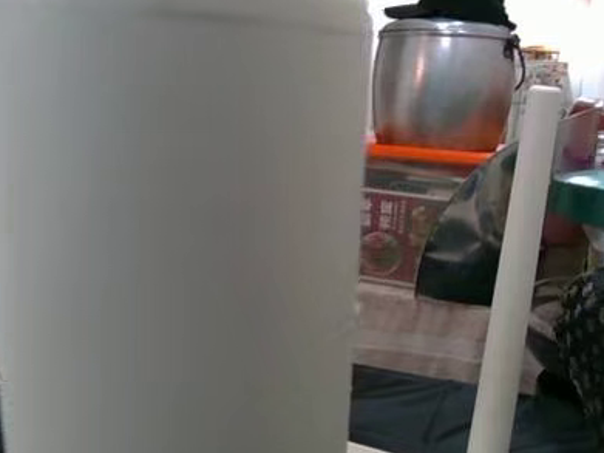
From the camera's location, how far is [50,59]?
0.169 ft

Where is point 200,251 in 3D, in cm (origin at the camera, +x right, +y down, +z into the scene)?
(-0.9, 0.2, 5.3)

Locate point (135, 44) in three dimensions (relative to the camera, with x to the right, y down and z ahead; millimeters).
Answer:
(-13, -14, 50)

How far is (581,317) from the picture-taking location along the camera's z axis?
0.087 metres

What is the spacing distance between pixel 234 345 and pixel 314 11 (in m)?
0.030

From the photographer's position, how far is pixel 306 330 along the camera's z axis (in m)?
0.058

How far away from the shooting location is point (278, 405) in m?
0.059

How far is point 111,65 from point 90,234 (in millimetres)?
14

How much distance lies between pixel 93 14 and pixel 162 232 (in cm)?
1.8

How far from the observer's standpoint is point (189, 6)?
0.050 meters

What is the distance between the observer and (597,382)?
0.271ft

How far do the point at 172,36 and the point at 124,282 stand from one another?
20 mm

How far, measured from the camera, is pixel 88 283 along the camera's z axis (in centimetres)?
5.3

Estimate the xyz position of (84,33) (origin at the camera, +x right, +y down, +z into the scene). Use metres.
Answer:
(-0.017, -0.015, 0.050)

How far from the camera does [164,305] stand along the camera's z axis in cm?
5.3

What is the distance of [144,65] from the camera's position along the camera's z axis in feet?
0.164
